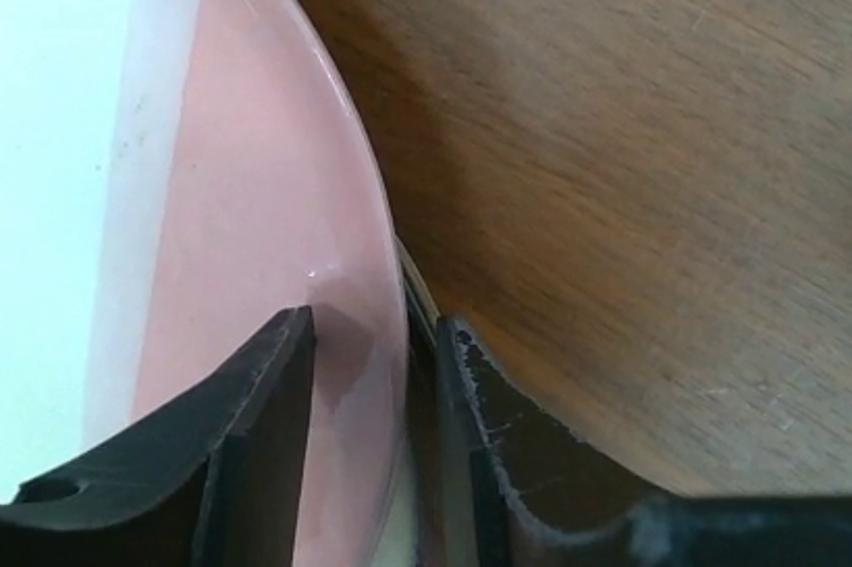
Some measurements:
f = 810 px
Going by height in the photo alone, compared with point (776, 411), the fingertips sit higher.
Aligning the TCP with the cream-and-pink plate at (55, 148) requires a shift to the left.
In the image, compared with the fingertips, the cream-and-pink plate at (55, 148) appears higher.
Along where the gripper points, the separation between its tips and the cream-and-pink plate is 5.3 cm.
